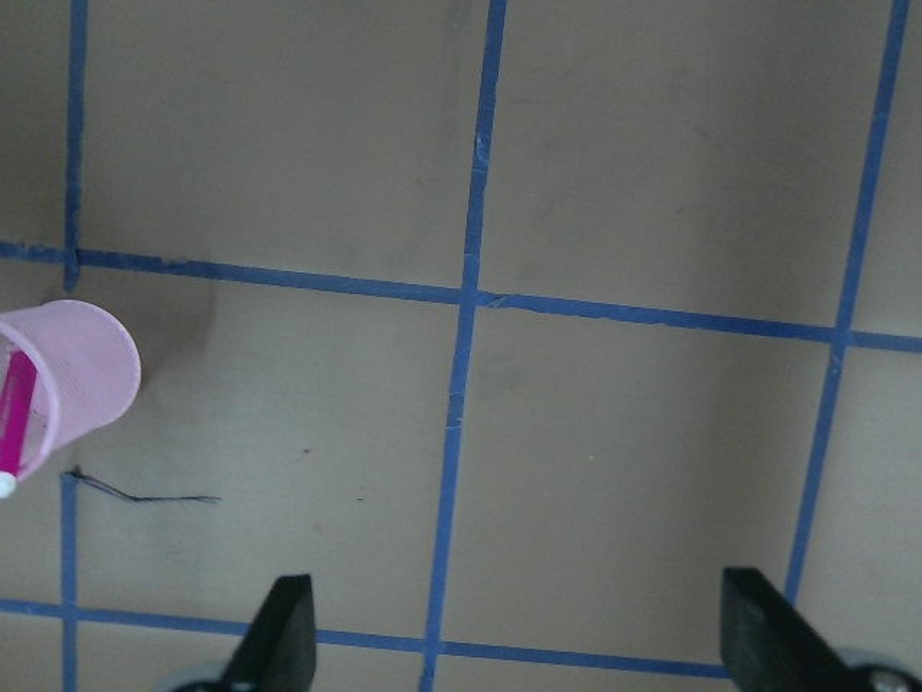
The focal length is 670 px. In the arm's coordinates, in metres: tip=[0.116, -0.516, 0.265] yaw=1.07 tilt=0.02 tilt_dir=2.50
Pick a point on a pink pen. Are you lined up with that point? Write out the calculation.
Pink pen: at (20, 374)
Going straight down, the gripper lands at: (482, 396)
Gap right in the picture ≈ -0.253 m
Gap up in the picture ≈ 0.030 m
Picture right, in the arm's axes = (cos(yaw), sin(yaw)) = (cos(1.07), sin(1.07)) = (0.480, 0.877)
Picture up, in the arm's axes = (-sin(yaw), cos(yaw)) = (-0.877, 0.480)
Move = gap right × picture right + gap up × picture up = -0.253 × (0.480, 0.877) + 0.030 × (-0.877, 0.480) = (-0.148, -0.207) m
Goal = tip + move = (0.116, -0.516) + (-0.148, -0.207) = (-0.032, -0.723) m
Length of the move = √((-0.148)² + (-0.207)²) = 0.254 m
Lined up (within 0.02 m)? 0.254 ≥ 0.02, so no
